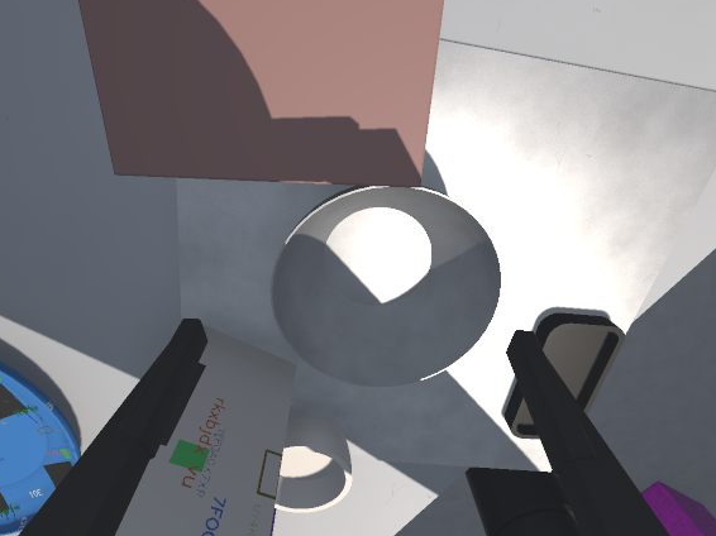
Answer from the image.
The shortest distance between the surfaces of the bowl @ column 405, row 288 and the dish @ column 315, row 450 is 3 inches.
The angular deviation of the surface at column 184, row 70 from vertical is 90°.
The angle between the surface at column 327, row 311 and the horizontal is 50°.
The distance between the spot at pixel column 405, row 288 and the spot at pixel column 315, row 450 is 5 inches.
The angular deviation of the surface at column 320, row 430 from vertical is 8°.
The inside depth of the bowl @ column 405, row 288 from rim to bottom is 2 inches.
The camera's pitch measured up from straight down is 27°.
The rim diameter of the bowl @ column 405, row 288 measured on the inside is 5 inches.
